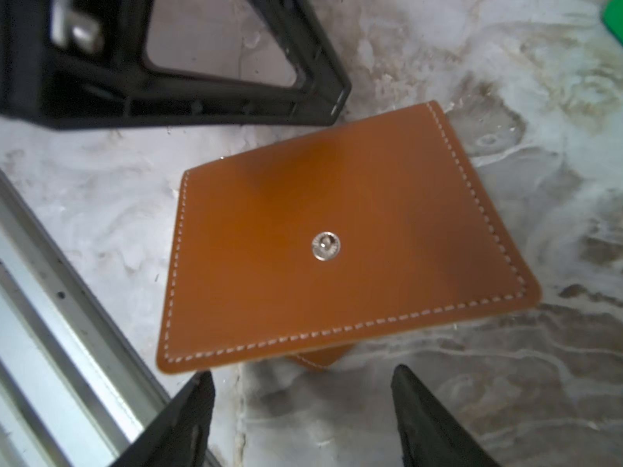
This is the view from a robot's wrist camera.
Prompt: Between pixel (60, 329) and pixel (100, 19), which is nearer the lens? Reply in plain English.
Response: pixel (100, 19)

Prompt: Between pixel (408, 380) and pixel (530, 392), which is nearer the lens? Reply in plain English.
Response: pixel (408, 380)

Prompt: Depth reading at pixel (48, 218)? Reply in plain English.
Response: Approximately 129 millimeters.

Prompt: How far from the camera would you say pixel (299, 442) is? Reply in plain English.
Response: I'd estimate 115 millimeters.

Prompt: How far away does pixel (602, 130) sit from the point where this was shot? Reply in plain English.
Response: About 111 millimeters from the camera.

